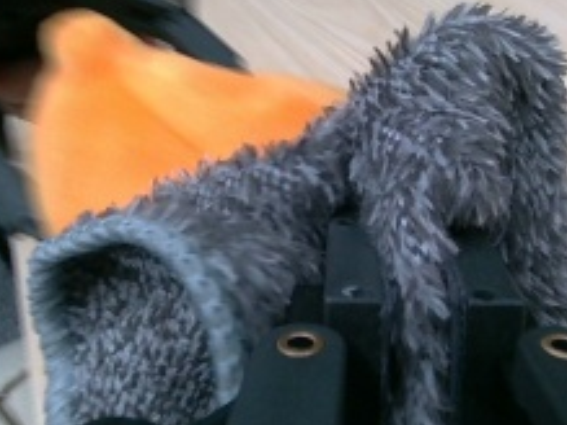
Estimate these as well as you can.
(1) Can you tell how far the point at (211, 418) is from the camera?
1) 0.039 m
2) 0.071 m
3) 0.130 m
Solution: 2
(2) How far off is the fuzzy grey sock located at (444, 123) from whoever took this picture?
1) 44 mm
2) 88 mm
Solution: 2
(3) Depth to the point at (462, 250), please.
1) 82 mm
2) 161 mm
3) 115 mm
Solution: 1
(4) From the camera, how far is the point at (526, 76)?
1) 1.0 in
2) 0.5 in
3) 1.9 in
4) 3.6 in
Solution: 4
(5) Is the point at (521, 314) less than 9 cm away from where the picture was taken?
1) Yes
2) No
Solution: 1
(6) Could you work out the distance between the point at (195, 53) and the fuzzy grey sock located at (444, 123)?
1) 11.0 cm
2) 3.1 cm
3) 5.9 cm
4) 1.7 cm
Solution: 1
